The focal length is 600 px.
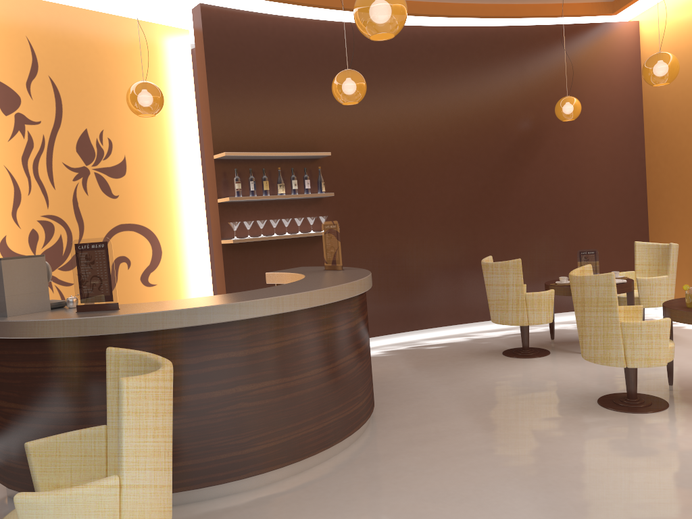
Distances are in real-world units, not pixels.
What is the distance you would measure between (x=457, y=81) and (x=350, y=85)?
115 inches

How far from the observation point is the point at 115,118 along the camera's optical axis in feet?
20.2

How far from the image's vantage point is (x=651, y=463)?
11.2 feet

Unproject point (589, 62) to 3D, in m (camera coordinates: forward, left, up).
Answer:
(7.71, -3.14, 2.54)

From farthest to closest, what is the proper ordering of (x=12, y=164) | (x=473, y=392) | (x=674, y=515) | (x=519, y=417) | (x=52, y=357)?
(x=12, y=164), (x=473, y=392), (x=519, y=417), (x=52, y=357), (x=674, y=515)

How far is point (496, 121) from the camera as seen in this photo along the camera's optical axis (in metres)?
7.56

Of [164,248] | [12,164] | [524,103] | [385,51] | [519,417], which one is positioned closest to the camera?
[519,417]

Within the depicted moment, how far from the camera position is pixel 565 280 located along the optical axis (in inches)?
245

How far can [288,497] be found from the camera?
332 cm

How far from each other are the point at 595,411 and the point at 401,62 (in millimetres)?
4655

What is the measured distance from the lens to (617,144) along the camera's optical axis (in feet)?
25.6

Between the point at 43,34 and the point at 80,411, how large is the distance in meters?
4.06

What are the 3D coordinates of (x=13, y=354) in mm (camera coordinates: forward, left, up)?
(3366, 1865, -533)

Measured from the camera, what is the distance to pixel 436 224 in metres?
7.43

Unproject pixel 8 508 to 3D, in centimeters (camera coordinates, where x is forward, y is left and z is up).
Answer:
(346, 195, -144)

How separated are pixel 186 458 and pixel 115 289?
1.02 m

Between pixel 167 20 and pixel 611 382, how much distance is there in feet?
19.1

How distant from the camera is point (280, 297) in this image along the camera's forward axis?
345 cm

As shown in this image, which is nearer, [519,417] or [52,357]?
[52,357]

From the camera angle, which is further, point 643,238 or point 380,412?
point 643,238

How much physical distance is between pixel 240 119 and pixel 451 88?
2.73m

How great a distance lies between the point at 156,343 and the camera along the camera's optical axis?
3.23 m

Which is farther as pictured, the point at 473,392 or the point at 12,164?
the point at 12,164
